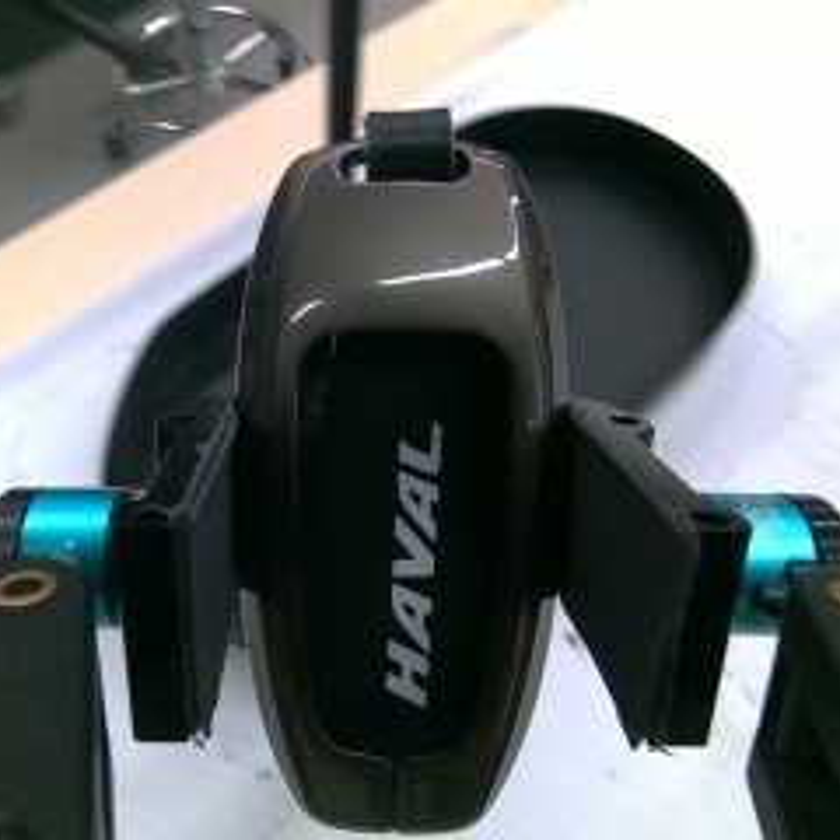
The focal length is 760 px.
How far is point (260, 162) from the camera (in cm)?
41.5
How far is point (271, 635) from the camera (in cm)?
8.6
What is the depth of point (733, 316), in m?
0.298
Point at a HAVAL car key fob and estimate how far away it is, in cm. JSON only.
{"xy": [400, 379], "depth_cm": 8.2}
